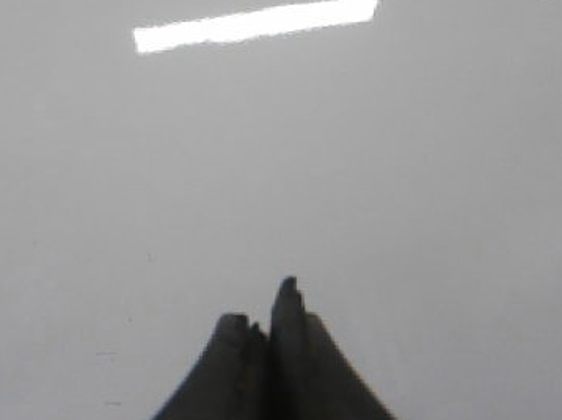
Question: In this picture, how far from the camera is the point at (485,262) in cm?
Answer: 40.0

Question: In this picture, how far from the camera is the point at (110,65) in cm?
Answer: 34.8

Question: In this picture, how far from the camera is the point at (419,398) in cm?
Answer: 40.2

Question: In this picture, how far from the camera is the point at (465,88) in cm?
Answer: 38.5

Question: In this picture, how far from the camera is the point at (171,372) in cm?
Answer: 37.2

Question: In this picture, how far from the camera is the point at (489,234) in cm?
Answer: 39.8

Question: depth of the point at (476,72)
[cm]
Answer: 38.5

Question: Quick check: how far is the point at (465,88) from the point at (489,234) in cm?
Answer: 7.6

